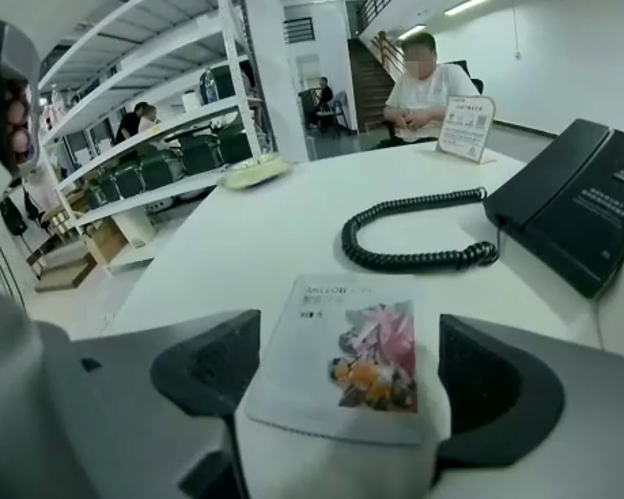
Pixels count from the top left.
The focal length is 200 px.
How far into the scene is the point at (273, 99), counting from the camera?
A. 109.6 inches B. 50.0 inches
B
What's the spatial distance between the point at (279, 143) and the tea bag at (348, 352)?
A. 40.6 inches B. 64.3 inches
B
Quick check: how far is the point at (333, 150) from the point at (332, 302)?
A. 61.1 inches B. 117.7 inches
B
